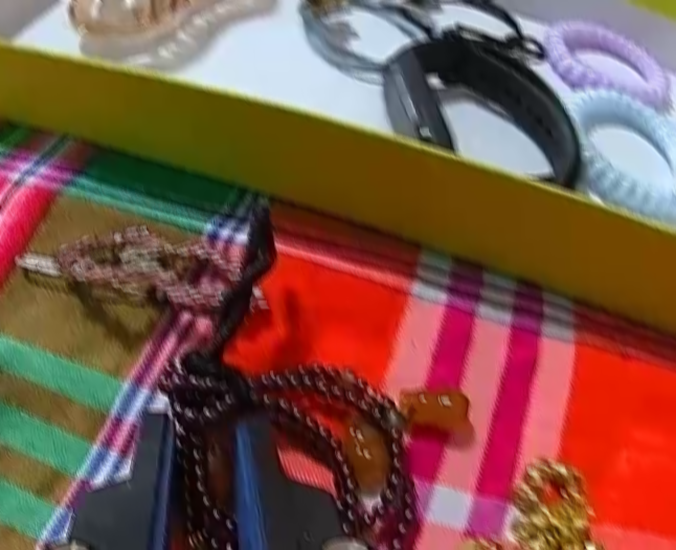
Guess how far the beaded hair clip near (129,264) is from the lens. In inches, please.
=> About 5.7 inches.
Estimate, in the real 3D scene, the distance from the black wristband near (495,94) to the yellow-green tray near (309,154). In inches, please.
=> approx 3.1 inches
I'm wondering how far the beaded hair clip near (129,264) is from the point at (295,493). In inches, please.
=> Close to 3.0 inches.
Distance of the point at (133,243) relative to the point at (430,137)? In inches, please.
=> Roughly 3.2 inches.
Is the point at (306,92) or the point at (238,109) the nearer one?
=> Should be the point at (238,109).
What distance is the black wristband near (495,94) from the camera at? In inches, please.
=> Looks like 7.8 inches.
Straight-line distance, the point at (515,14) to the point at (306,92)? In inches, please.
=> approx 4.5 inches
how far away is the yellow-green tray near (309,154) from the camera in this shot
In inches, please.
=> The depth is 6.0 inches.
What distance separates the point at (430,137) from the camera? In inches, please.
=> Maybe 6.5 inches.
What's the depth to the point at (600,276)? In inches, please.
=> Estimated at 5.9 inches.
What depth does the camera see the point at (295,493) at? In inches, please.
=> Close to 3.7 inches.
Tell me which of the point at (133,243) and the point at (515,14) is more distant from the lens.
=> The point at (515,14) is farther.
